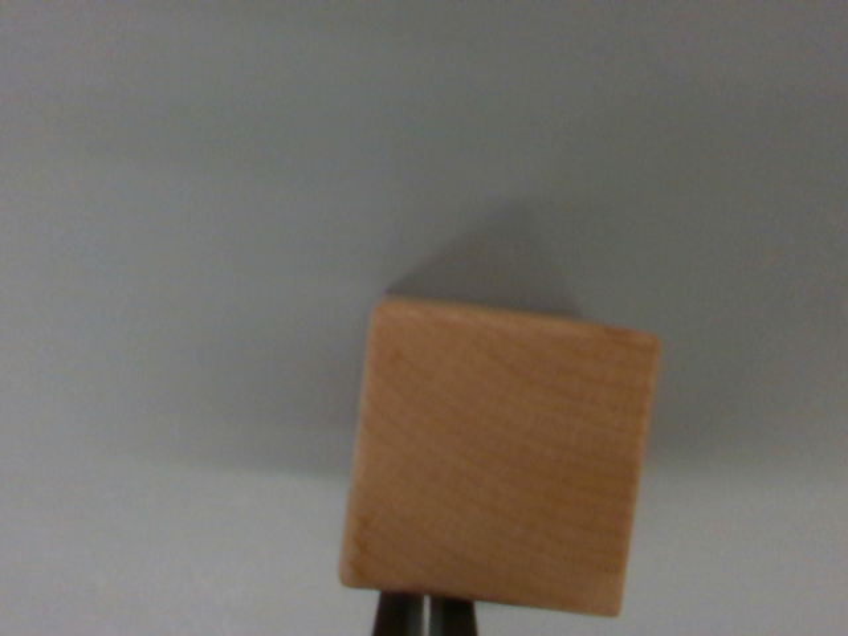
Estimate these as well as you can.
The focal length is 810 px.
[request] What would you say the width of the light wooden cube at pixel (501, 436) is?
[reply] Approximately 43 mm
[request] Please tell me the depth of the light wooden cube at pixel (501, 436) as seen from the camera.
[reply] Approximately 121 mm
